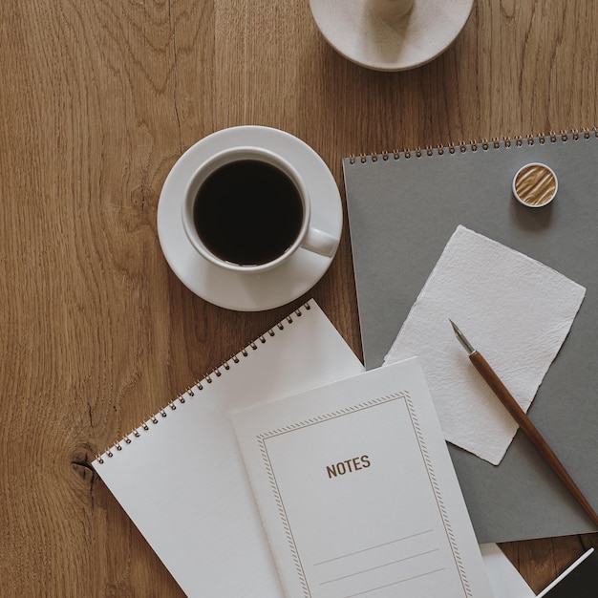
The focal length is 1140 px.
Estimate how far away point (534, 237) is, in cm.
88.9
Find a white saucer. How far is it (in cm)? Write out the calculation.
Location: (244, 283)
Opposite edges: (203, 298), (303, 141)
Size in the image = √((303 − 203)² + (298 − 141)²) = 186 px
Physical size ≈ 14.2 cm
Depth = focal length × physical size ÷ size in the image = 1140 × 14.2 ÷ 186 = 87.0 cm
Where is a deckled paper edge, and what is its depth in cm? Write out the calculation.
Location: (548, 362)
Opposite edges: (497, 463), (499, 242)
Size in the image = √((499 − 497)² + (463 − 242)²) = 221 px
Physical size ≈ 17.2 cm
Depth = focal length × physical size ÷ size in the image = 1140 × 17.2 ÷ 221 = 88.7 cm
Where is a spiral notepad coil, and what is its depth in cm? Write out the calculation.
Location: (479, 146)
Opposite edges: (349, 160), (597, 133)
Size in the image = √((597 − 349)² + (160 − 133)²) = 249 px
Physical size ≈ 19.5 cm
Depth = focal length × physical size ÷ size in the image = 1140 × 19.5 ÷ 249 = 89.3 cm
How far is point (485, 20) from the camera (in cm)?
89.6
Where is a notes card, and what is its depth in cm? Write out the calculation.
Location: (360, 490)
Opposite edges: (284, 398), (450, 597)
Size in the image = √((450 − 284)² + (597 − 398)²) = 259 px
Physical size ≈ 20.0 cm
Depth = focal length × physical size ÷ size in the image = 1140 × 20.0 ÷ 259 = 88.0 cm
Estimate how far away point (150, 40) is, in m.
0.903
